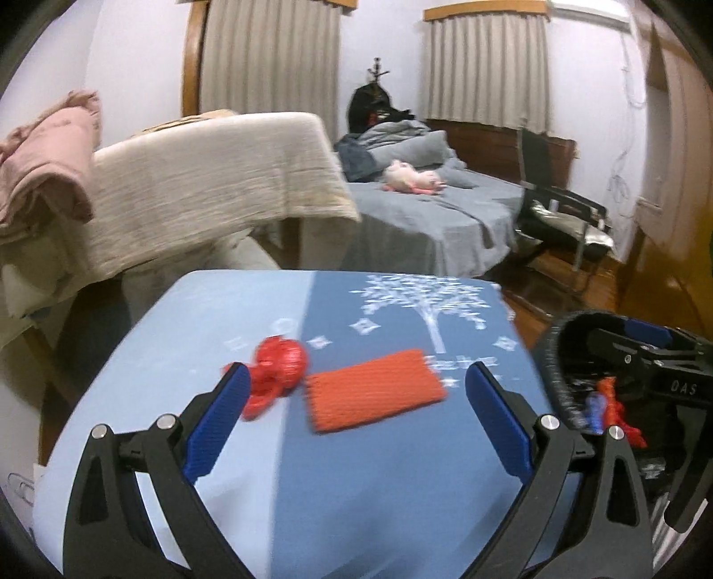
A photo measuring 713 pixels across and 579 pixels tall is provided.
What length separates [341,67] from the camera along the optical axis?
2302 millimetres

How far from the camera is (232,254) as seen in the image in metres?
1.704

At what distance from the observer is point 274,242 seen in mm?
1890

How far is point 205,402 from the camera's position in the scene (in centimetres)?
7.9

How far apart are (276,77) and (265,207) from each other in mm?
2352

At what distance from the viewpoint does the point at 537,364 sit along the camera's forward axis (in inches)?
11.26

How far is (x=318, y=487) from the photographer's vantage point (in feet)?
0.579

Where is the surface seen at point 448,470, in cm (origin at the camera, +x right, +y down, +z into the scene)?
(7.6, 15.1, 18.8)

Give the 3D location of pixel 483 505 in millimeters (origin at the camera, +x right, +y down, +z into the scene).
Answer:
(101, 172, 154)

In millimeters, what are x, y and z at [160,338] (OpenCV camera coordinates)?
(-279, 66, 310)

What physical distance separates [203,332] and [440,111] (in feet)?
10.865

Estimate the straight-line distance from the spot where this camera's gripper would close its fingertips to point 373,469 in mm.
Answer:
128

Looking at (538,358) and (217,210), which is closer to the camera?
(538,358)

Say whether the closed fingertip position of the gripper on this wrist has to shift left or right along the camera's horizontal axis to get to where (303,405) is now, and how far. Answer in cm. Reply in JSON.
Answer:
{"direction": "left", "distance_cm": 5.3}

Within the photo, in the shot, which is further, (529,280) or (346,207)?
(529,280)

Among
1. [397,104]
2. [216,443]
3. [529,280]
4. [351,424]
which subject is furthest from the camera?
[397,104]

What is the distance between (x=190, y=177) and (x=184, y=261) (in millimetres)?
1446

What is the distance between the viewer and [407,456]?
202 millimetres

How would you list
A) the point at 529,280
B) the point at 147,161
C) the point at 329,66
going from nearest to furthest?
1. the point at 147,161
2. the point at 529,280
3. the point at 329,66

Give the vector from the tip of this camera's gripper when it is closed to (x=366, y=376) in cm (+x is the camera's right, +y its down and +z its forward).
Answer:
(0.8, 4.8, 13.3)

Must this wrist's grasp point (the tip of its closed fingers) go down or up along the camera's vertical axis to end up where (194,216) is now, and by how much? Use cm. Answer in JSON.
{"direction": "up", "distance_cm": 19.9}

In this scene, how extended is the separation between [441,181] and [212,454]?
4.474 ft

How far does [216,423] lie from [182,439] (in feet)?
0.056

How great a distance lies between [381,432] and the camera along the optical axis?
0.736ft

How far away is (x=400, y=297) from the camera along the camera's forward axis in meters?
0.411

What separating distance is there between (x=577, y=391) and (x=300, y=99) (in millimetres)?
2996

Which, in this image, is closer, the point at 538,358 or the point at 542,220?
the point at 538,358
